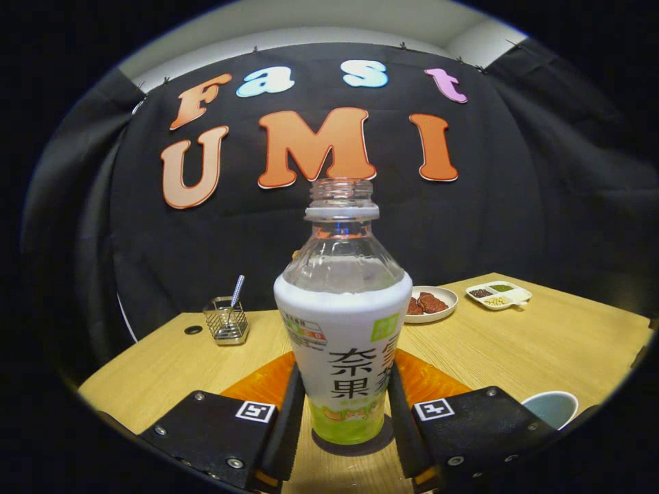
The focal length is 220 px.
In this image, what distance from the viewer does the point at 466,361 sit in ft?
0.82

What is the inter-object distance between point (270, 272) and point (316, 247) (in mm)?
572

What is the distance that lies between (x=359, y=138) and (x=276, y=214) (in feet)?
1.17

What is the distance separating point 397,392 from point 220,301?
0.48 metres

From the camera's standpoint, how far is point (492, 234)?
26.31 inches

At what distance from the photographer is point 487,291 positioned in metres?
0.47

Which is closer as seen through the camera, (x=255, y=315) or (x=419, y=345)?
(x=419, y=345)

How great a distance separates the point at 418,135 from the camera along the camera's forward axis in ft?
2.04

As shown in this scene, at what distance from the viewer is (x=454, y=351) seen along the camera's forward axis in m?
0.28

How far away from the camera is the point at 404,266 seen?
2.111 ft

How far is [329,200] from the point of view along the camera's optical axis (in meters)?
0.09

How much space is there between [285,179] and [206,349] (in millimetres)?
528

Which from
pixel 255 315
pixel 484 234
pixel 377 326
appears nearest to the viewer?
pixel 377 326

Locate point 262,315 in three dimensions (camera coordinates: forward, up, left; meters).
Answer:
(0.550, -0.206, 0.179)

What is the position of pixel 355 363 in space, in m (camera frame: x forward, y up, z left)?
(0.084, -0.057, -0.010)

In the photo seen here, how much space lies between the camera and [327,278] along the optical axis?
82 millimetres

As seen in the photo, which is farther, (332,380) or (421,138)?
(421,138)

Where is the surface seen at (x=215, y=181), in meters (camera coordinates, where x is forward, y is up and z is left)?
(0.602, 0.232, 0.350)

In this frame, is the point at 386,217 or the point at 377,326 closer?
the point at 377,326

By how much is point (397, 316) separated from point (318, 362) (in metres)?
0.04

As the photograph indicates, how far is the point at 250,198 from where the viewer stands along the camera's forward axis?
605mm

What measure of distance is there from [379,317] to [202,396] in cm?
8.9

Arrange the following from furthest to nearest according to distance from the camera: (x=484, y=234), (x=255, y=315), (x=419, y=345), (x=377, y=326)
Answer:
(x=484, y=234) > (x=255, y=315) > (x=419, y=345) > (x=377, y=326)
